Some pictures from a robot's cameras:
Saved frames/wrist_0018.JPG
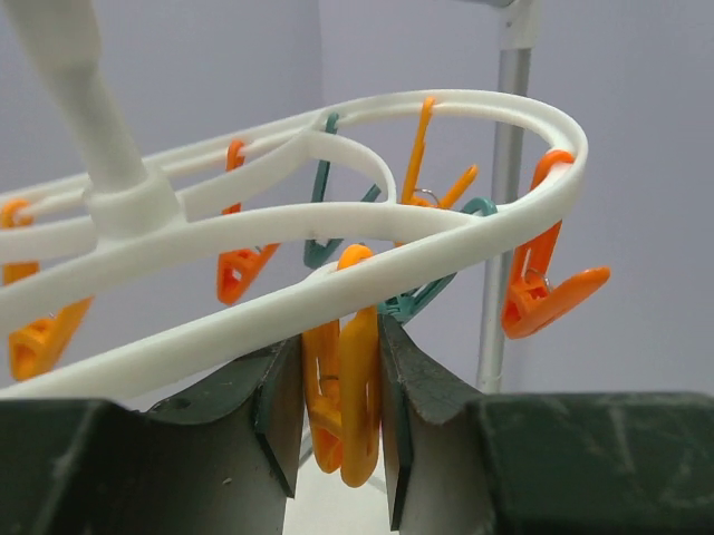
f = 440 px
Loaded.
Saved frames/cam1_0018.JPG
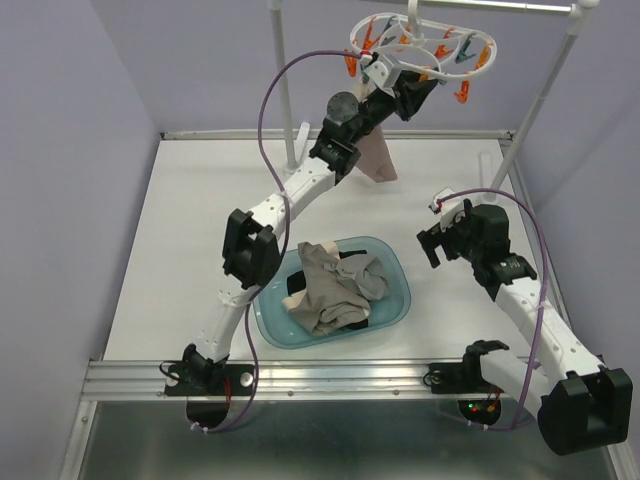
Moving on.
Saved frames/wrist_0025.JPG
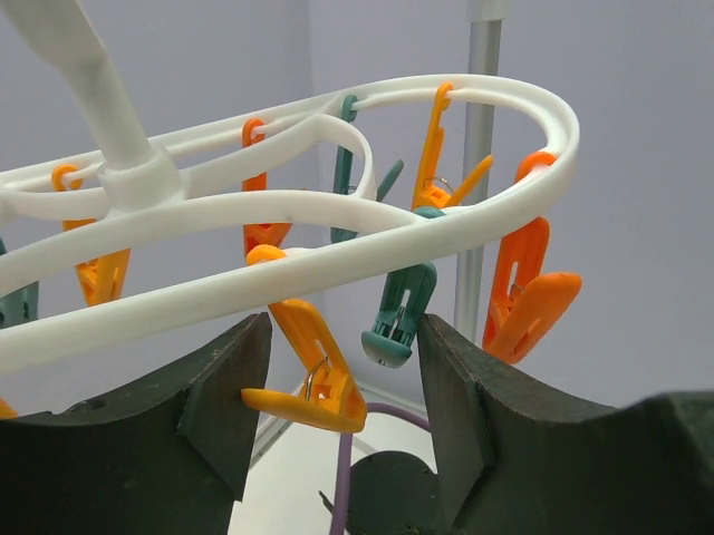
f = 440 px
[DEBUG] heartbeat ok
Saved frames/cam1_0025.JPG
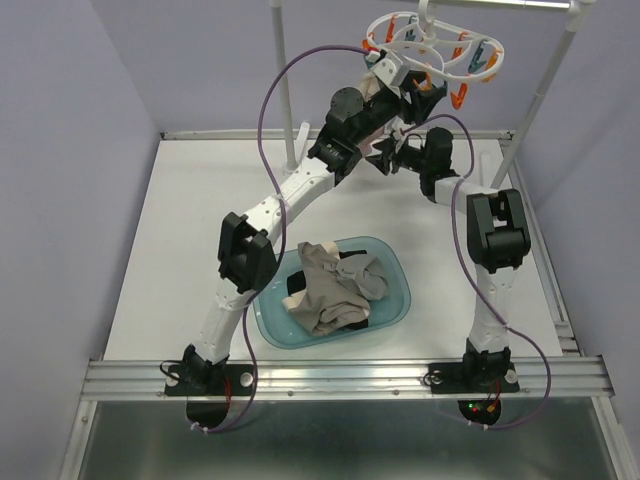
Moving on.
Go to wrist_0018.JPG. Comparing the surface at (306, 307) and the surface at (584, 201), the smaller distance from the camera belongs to the surface at (306, 307).
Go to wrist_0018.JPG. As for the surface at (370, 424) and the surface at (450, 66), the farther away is the surface at (450, 66).
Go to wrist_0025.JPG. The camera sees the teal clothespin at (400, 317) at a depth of 14.3 centimeters.
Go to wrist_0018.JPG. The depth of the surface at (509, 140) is 31.8 centimeters.
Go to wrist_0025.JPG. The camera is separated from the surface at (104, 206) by 15.9 centimeters.
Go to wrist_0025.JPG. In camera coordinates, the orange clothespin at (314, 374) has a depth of 13.6 centimeters.
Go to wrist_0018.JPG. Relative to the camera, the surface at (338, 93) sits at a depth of 59.3 centimeters.
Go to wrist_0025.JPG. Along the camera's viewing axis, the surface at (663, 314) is 49.4 centimeters out.
